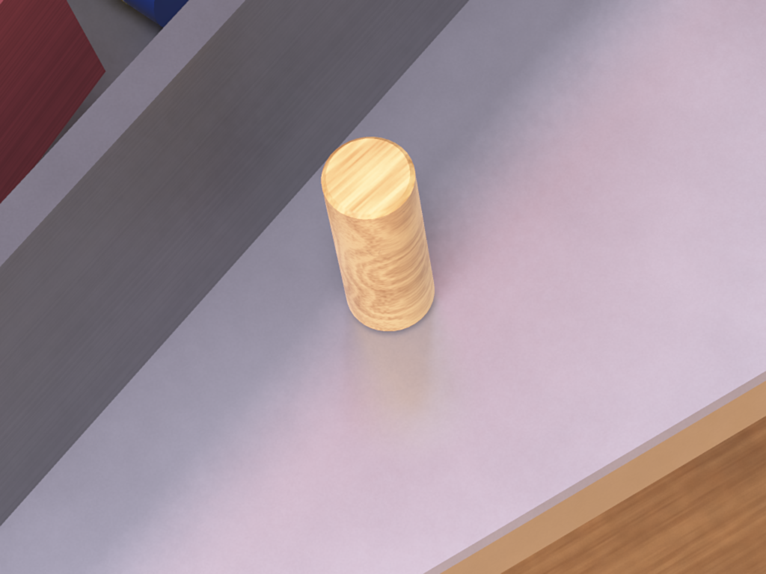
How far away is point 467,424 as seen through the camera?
3.463 ft

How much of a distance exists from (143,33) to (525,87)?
5.05 inches

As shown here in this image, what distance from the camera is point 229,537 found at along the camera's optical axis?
3.429ft

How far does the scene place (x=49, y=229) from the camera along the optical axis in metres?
0.971

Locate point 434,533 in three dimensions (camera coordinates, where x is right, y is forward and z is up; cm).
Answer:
(1.6, 104.0, -7.5)

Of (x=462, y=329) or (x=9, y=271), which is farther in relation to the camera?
(x=462, y=329)

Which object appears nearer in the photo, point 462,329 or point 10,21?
point 10,21

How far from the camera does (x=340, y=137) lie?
110.2cm

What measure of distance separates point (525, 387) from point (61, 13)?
0.606ft

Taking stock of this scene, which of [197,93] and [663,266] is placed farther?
[663,266]

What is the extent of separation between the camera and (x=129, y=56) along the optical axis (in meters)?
1.124

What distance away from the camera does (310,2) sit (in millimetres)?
1028

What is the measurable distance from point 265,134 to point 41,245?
0.108 meters

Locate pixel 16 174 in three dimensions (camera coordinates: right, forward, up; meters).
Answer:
(-0.110, 1.026, 0.034)

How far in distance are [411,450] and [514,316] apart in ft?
0.182

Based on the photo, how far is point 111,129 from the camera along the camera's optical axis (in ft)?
3.200

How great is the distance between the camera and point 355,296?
3.468 feet
